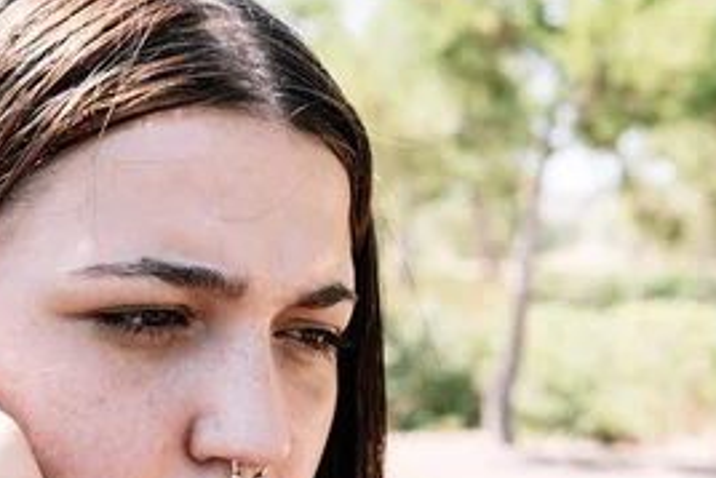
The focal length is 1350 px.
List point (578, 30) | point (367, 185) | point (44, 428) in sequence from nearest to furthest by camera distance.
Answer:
point (44, 428) → point (367, 185) → point (578, 30)

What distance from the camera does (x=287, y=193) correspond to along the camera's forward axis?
49.9 inches

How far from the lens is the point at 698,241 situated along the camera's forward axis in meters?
42.5

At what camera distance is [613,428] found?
14683 millimetres

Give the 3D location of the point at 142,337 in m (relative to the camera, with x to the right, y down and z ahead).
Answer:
(-0.19, 0.09, 1.20)

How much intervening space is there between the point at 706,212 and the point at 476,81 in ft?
87.3

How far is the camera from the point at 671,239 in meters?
40.2

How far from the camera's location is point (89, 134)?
4.06ft

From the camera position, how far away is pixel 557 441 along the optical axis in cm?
1471

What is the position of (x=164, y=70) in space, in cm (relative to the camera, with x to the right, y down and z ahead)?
(-18, -15, 126)

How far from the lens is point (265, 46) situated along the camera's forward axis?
133cm

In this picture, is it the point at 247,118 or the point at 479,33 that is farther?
the point at 479,33

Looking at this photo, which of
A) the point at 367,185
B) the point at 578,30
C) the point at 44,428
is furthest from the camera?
the point at 578,30

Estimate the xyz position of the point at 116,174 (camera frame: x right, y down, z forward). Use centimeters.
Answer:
(-21, -6, 122)

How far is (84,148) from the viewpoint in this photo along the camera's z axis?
1.23 meters

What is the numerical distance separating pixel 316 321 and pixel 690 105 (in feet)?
40.4

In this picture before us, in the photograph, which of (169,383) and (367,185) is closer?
(169,383)

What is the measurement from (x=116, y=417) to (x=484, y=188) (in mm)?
24685

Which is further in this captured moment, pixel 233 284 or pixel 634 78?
pixel 634 78

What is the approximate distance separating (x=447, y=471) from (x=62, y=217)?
11085 millimetres

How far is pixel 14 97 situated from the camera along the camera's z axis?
1.27 m

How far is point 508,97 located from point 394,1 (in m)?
1.52

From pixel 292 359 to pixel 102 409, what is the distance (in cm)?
20
